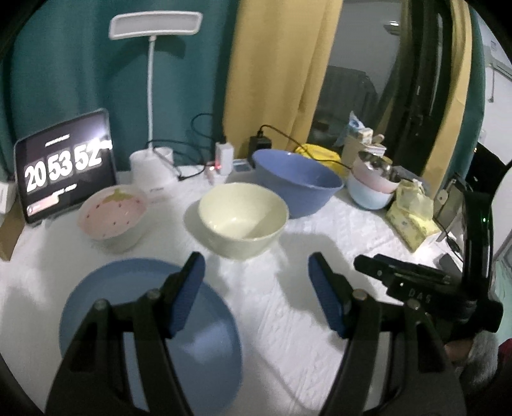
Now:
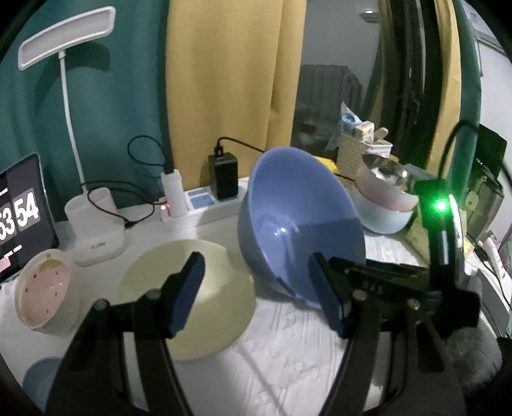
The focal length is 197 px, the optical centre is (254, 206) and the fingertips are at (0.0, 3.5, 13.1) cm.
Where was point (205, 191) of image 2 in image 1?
[244, 161]
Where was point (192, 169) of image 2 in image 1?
[236, 144]
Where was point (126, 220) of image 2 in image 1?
[180, 174]
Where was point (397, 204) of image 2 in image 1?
[380, 186]
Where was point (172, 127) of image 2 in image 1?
[226, 111]
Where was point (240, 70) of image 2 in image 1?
[282, 75]
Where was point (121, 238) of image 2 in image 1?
[175, 187]
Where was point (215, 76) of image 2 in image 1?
[263, 78]
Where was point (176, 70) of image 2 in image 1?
[236, 69]
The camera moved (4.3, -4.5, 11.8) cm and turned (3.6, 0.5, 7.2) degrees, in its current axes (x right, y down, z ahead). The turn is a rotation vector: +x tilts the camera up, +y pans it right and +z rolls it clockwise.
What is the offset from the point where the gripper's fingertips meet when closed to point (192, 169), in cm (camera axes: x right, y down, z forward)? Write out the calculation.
Match in image 1: (236, 144)
Lens distortion: small
Without the rotation = (236, 144) rotated by (-3.6, -0.5, -7.2) degrees = (228, 160)
Shift in x = 228 − 192 = 36 px
Pixels from centre = 228 − 254 = -26 px
Depth = (focal length × move right − pixels from centre × move ahead) / shift = (197 × 4.3 − (-26) × 11.8) / 36 = (847.1 − (-306.8)) / 36 = 1153.9 / 36 = 32.1 cm
Right of the camera ≈ -10.6 cm
Down from the camera ≈ -6.3 cm
Offset = (right, down, depth) − fingertips = (-10.6, -6.3, 32.1) − (0.0, 3.5, 13.1) = (-10.6, -9.8, 19.0) cm
Between the fingers? no
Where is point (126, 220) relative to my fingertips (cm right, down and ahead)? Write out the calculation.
Match in image 1: (180, 174)
Lens distortion: too large to triangulate
Depth by eye ≈ 27.4 cm
Right of the camera ≈ -21.1 cm
Down from the camera ≈ 2.3 cm
Offset = (right, down, depth) − fingertips = (-21.1, 2.3, 27.4) − (0.0, 3.5, 13.1) = (-21.1, -1.2, 14.3) cm
Between the fingers? no
